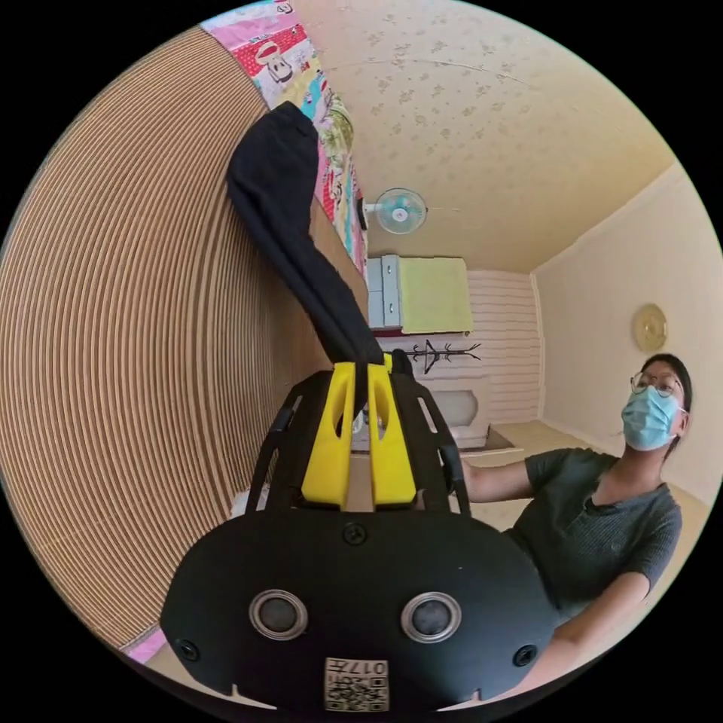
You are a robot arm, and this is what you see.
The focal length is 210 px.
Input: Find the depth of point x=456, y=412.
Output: 2.92 m
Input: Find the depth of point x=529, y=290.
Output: 2.71 m
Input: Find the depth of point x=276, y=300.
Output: 0.38 m
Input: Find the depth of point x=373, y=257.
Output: 2.35 m
